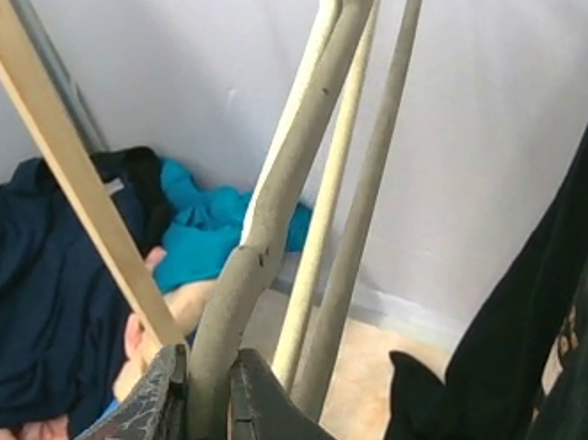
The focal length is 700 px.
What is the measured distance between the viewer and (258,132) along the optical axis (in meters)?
0.734

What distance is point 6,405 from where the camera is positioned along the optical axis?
641 mm

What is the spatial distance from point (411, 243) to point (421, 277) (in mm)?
49

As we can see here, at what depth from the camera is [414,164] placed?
65.2 centimetres

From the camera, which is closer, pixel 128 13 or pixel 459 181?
pixel 459 181

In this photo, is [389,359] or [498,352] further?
[389,359]

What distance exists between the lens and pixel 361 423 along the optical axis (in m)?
0.692

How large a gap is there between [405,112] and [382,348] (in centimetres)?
27.0

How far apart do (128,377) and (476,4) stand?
0.419 meters

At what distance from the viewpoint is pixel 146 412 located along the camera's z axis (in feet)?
0.329

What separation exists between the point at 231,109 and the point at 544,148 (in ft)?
1.026

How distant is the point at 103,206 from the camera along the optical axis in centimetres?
47.8

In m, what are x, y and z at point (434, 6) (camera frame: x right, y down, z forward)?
(0.102, -0.156, 0.531)

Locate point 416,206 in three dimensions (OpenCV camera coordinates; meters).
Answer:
(0.117, -0.012, 0.690)

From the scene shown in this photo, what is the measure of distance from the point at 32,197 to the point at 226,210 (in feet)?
0.824

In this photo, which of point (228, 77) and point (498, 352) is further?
point (228, 77)

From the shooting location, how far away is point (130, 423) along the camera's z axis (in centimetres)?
9.5

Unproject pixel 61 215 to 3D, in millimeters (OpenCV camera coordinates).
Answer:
(-273, -5, 797)

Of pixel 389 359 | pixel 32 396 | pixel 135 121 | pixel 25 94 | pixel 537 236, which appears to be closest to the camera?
pixel 25 94

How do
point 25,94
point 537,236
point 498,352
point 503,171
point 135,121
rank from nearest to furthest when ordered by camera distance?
point 25,94 < point 537,236 < point 498,352 < point 503,171 < point 135,121

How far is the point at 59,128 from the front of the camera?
0.432 m

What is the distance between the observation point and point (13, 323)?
0.708 meters
